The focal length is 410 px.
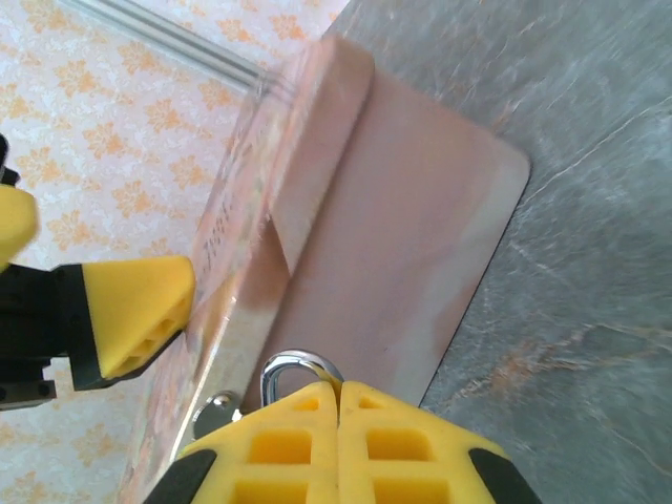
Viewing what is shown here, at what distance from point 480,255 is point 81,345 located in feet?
0.588

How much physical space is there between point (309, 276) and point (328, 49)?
0.065 metres

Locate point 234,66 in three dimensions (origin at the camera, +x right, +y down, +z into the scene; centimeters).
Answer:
(-17.5, -30.1, 67.6)

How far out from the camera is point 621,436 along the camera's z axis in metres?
0.097

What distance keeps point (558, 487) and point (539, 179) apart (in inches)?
3.75

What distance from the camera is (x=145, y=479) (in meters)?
0.162

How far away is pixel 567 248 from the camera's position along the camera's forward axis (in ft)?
0.411

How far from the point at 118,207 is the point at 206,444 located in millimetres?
638

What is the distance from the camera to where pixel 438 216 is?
135 mm

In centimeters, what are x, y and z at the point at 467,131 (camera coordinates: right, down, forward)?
(4.1, -3.7, 13.1)

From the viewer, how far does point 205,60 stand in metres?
0.658

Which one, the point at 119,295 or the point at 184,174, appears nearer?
the point at 119,295

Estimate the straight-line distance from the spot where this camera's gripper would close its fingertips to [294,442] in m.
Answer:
0.023

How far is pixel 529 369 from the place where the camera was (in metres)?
0.124

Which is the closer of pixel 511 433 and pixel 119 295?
pixel 511 433

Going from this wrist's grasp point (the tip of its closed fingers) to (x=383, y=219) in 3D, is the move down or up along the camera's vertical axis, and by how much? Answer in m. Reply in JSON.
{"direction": "up", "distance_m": 0.044}

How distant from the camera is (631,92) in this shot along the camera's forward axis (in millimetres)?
122

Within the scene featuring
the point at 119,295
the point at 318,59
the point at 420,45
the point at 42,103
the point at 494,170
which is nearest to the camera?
the point at 318,59

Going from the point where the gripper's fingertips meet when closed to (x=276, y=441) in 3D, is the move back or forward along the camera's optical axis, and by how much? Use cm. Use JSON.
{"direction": "back", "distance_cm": 2.1}

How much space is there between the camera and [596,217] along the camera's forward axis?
0.120 m

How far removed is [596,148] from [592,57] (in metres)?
0.036

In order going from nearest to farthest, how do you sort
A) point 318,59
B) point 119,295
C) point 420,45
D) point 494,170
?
point 318,59, point 494,170, point 119,295, point 420,45

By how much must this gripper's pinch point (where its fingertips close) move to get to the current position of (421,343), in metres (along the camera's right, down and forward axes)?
(0.029, -0.001, 0.056)

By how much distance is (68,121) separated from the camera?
0.591 metres

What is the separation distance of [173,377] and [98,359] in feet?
0.124

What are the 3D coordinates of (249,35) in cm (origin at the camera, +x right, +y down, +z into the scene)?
(-13.6, -31.9, 61.0)

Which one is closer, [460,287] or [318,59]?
[318,59]
